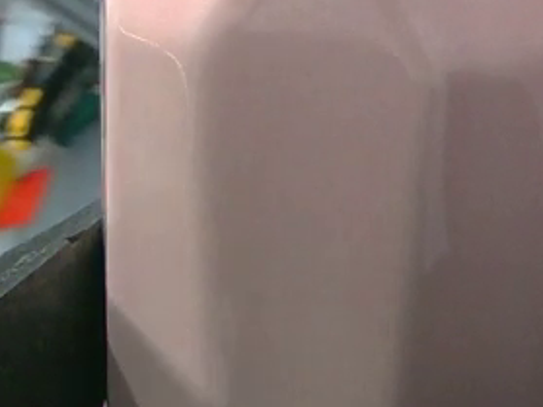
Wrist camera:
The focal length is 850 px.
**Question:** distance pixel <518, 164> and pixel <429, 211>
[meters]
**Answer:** Approx. 0.011 meters

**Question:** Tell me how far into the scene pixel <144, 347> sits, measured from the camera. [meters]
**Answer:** Approx. 0.110 meters

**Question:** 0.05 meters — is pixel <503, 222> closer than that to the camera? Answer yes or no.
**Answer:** No

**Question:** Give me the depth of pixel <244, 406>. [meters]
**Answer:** Approx. 0.101 meters

